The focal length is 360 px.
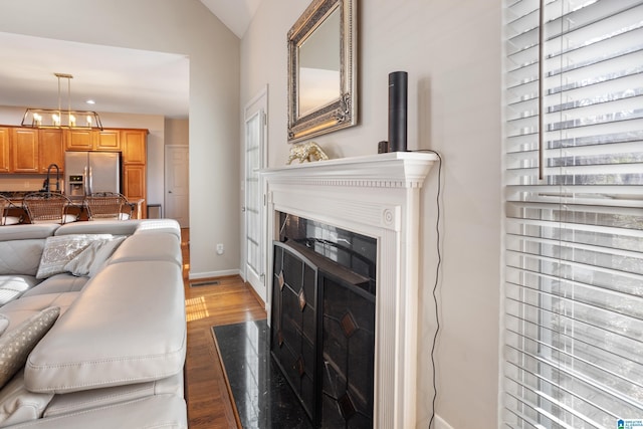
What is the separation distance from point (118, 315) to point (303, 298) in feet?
3.65

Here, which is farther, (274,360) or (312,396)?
(274,360)

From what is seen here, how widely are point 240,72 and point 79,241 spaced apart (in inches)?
106

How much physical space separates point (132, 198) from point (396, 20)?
7.24m

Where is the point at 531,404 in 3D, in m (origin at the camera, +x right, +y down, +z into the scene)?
(0.55, 0.50, 0.95)

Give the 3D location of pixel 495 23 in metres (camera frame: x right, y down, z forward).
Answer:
(0.48, -0.52, 1.00)

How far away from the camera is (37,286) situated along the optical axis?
247cm

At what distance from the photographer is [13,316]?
1779 millimetres

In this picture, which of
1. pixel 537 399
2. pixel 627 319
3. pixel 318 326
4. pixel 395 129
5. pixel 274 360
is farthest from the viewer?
pixel 274 360

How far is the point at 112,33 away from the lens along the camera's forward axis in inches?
151

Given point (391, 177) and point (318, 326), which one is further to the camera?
point (318, 326)

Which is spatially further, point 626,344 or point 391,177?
point 391,177

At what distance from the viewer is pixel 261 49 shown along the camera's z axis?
353 centimetres

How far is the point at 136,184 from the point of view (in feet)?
24.6

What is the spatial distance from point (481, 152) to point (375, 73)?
738 millimetres

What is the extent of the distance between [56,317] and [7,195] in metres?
6.83

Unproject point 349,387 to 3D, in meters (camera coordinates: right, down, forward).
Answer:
(0.12, 0.75, 1.57)

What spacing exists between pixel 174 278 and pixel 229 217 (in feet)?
10.8

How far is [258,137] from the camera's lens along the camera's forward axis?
3.64 metres

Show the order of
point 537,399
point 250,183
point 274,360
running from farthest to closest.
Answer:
point 250,183 → point 274,360 → point 537,399

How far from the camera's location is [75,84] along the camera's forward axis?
5.44 metres

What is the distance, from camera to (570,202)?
85 centimetres

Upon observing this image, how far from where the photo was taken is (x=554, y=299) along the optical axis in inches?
36.7
